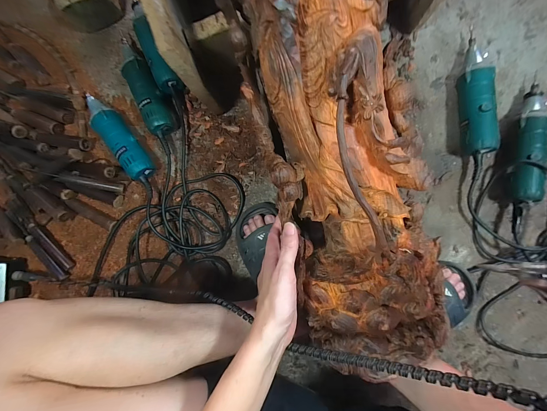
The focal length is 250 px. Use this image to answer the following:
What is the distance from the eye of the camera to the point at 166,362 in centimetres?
27.3

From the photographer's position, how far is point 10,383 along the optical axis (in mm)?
198

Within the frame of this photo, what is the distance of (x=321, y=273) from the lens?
33.4 centimetres

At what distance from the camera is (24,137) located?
50.9 centimetres

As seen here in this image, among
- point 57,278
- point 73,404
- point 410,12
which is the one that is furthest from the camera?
point 57,278

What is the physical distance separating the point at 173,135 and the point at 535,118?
66.1 cm

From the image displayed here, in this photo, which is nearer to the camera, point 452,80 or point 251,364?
point 251,364

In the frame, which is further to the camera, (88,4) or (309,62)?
(88,4)

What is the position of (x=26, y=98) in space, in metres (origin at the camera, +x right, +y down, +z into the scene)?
(-0.525, -0.228, 0.531)

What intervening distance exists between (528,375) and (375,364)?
0.470 meters

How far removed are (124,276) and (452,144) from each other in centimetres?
71.5

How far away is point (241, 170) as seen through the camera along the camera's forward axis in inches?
20.17

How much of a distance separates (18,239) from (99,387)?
0.460 m

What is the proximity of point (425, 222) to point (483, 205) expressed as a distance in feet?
0.351

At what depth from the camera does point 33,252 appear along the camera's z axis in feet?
1.711

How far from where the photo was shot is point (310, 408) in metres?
0.344

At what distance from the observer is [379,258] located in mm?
278

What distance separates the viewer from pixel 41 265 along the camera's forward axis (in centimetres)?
53.2

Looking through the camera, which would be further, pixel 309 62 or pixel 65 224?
pixel 65 224

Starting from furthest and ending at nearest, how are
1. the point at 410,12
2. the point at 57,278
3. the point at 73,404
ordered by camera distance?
the point at 57,278 > the point at 410,12 > the point at 73,404

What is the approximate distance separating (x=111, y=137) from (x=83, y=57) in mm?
225

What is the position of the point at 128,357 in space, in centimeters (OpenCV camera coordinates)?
(-14.7, 15.3, 25.2)

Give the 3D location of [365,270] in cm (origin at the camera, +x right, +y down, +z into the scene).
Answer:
(11.5, 8.1, 31.4)
